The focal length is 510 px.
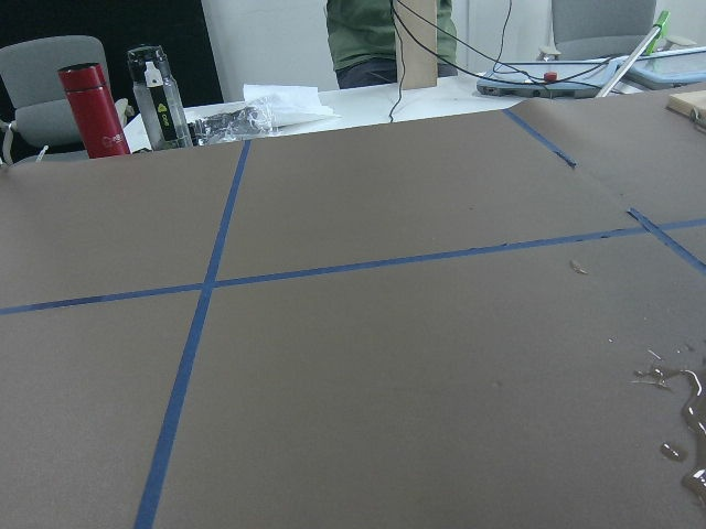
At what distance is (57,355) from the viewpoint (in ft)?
1.296

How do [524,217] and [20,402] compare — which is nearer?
[20,402]

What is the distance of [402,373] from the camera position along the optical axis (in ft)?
1.127

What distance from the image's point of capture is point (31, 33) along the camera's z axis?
2.169 m

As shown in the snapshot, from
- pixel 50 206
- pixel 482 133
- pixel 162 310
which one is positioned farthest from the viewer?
pixel 482 133

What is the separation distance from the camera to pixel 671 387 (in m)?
0.310

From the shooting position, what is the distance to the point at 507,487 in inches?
10.50

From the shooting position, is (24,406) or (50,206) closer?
(24,406)

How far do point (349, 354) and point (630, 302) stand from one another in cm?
21.3

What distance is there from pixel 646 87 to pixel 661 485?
1146 mm

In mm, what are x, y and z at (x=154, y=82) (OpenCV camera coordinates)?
(-313, -293, 809)

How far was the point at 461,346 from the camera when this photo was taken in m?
0.359

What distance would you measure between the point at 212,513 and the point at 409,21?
125.3cm

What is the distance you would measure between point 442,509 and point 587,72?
3.971 feet

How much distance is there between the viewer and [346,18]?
5.165ft

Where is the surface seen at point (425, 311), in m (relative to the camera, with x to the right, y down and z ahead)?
(0.055, 0.034, 0.396)

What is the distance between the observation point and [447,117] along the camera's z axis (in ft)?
2.598

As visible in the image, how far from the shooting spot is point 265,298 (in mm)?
432

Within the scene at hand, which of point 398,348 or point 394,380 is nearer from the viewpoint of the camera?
point 394,380

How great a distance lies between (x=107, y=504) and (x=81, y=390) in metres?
0.106

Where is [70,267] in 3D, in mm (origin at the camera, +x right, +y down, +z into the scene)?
(-282, 0, 510)

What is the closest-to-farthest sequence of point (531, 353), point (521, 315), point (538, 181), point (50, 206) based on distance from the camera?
point (531, 353) < point (521, 315) < point (538, 181) < point (50, 206)

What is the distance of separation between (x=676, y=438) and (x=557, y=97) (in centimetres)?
103.3
